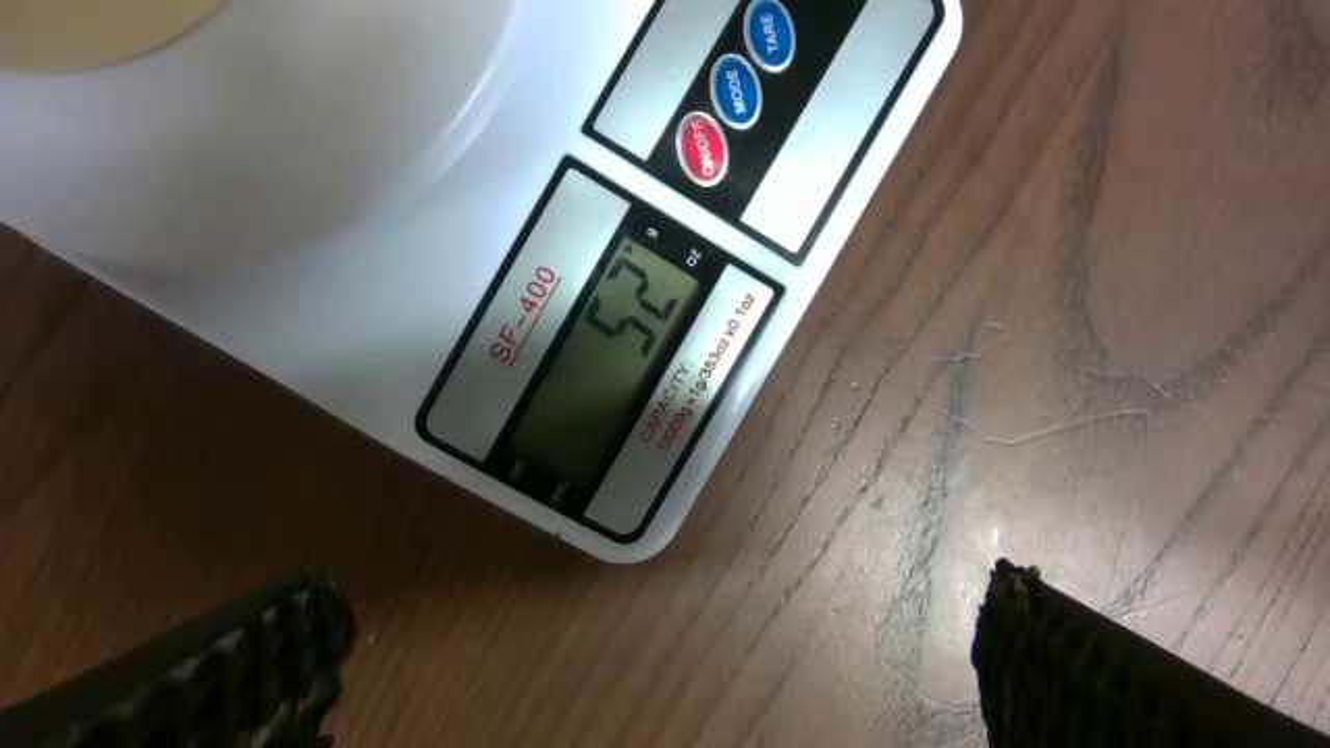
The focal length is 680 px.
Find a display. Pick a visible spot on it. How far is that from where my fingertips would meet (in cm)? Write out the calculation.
Where the fingertips would meet: pixel (663, 614), depth: about 9.5 cm
Display: pixel (584, 406), depth: about 14.8 cm
Forward = object depth - fingertip depth = 14.8 - 9.5 = 5.3 cm
Right of the fingertips: about -1.8 cm
Down from the fingertips: about -2.7 cm
Total distance = sqrt(forward^2 + right^2 + down^2) = sqrt(5.3^2 + (-1.8)^2 + (-2.7)^2) = 6.2 cm
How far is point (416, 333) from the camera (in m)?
0.143
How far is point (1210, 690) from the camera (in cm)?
6.3
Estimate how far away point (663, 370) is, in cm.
15.0
